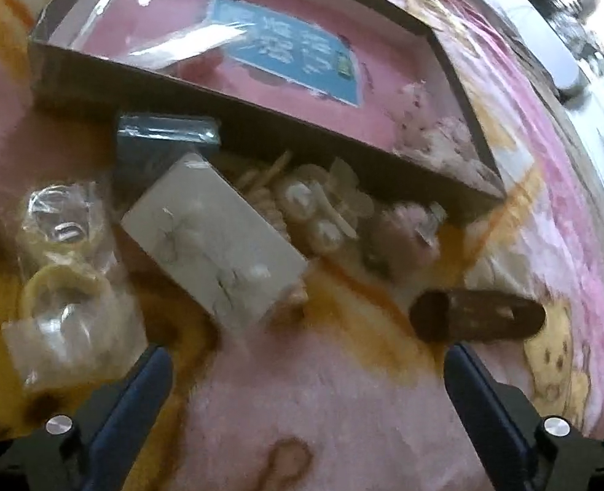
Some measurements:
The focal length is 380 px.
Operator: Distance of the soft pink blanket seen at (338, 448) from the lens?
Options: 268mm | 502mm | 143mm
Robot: 143mm
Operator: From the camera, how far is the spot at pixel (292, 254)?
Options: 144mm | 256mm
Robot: 144mm
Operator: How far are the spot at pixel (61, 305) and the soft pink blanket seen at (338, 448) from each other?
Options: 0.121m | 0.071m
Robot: 0.121m
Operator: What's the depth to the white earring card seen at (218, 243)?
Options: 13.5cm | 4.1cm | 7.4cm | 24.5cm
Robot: 13.5cm
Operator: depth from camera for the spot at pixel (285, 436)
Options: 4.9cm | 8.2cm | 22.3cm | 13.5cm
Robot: 13.5cm
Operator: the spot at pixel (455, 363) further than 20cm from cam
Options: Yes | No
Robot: No
